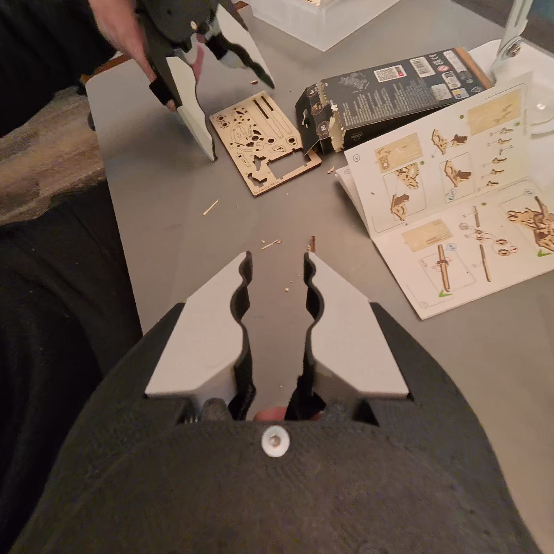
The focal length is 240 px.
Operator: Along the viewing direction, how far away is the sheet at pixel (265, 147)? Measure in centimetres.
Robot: Looks like 30.7 cm.
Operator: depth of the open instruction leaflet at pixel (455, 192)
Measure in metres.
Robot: I'd say 0.230 m.
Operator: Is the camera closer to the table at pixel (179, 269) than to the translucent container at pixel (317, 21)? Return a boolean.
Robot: true
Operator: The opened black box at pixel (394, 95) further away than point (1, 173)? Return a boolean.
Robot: false
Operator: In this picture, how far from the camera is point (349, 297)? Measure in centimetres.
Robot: Its depth is about 9.6 cm.
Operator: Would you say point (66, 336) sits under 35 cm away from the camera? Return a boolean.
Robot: true
